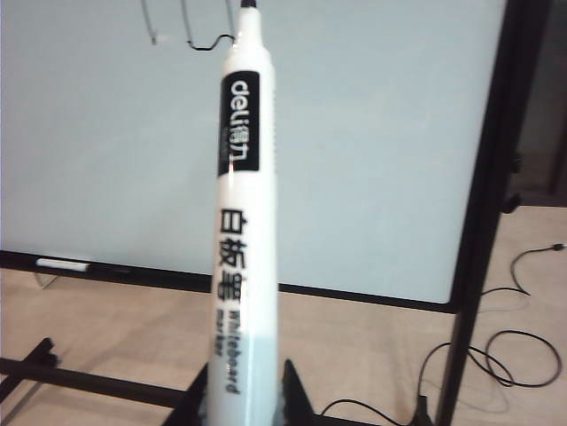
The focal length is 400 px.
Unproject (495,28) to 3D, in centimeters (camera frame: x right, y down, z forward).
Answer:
(20.3, -17.9, 39.7)

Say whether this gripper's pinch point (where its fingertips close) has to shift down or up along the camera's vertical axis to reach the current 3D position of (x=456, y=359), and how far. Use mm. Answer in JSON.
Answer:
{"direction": "down", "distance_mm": 190}

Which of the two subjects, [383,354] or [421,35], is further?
[383,354]

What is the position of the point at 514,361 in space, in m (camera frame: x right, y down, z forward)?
(0.709, 0.470, 1.271)

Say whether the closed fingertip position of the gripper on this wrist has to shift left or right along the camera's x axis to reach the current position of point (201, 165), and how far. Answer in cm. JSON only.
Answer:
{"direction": "left", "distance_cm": 11.4}

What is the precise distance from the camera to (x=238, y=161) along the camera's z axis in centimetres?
9.5

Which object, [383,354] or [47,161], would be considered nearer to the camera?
[47,161]

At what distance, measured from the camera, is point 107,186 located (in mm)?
632

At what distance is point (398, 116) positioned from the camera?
46.4 centimetres

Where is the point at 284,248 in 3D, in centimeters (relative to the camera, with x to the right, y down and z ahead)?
(-0.6, 5.5, 60.4)

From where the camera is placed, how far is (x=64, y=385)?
0.95 metres

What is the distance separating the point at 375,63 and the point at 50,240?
2.089 ft

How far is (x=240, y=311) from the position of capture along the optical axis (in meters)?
0.08

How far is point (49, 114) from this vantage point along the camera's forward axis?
59.1cm

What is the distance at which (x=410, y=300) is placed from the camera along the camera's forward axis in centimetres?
59.5

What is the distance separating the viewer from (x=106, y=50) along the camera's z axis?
0.52 meters

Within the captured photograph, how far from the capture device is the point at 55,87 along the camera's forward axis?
1.850ft

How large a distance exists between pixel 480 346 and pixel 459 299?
3.006 feet

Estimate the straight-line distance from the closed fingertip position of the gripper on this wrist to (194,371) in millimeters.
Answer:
1374

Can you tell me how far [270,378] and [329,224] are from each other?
48.4 centimetres

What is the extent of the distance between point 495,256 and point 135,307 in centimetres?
151.8

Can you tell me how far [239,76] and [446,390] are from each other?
705 mm

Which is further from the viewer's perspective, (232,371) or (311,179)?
(311,179)

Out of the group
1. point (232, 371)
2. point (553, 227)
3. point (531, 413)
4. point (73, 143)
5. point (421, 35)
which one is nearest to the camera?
point (232, 371)

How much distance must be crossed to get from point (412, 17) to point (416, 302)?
0.38 metres

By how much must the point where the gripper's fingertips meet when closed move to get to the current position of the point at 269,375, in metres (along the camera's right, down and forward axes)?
(0.005, -0.004, -0.013)

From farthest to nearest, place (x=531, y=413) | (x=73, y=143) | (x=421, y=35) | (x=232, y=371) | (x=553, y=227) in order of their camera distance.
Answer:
(x=553, y=227) > (x=531, y=413) > (x=73, y=143) > (x=421, y=35) > (x=232, y=371)
